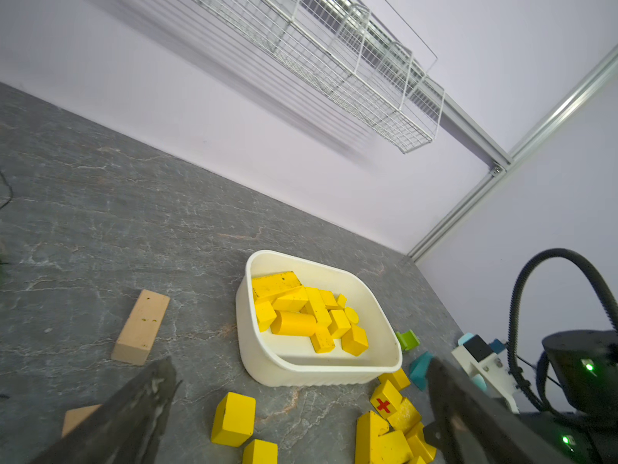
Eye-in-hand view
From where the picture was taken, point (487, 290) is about 77cm away.
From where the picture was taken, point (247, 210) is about 55cm away.
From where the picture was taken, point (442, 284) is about 86cm away.
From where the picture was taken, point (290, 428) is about 29cm away.
